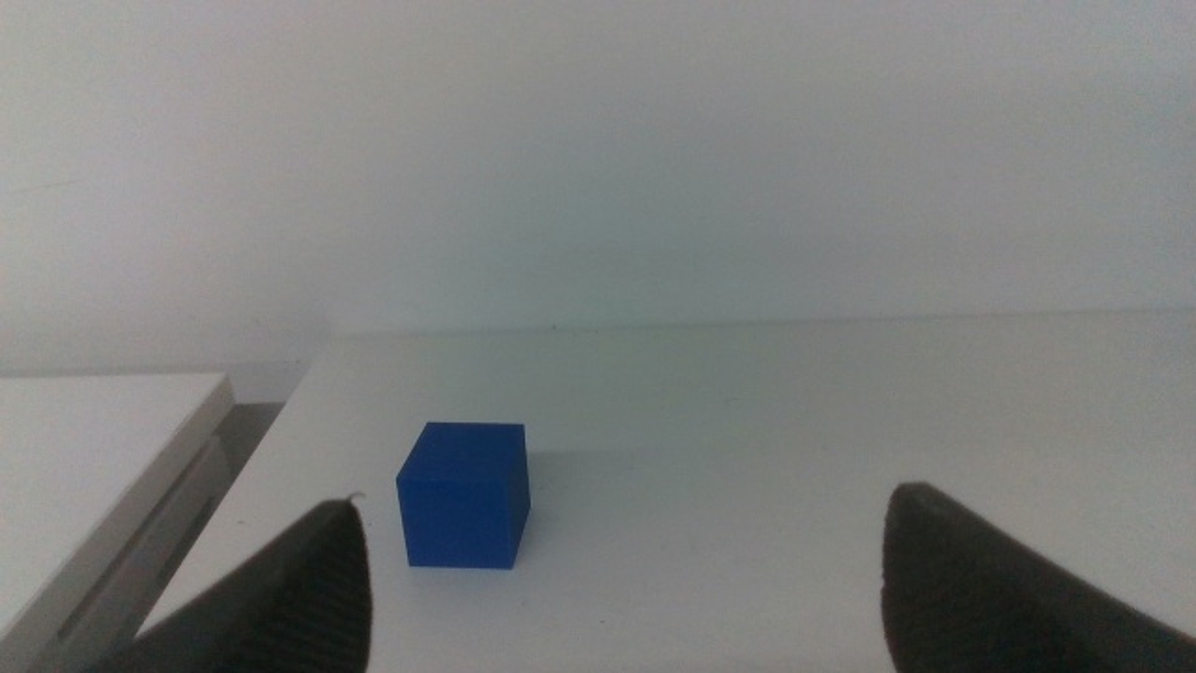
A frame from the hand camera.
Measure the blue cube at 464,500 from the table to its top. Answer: Around 54 millimeters
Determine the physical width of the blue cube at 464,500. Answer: Around 63 millimeters
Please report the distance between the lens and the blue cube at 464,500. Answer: Around 386 millimeters
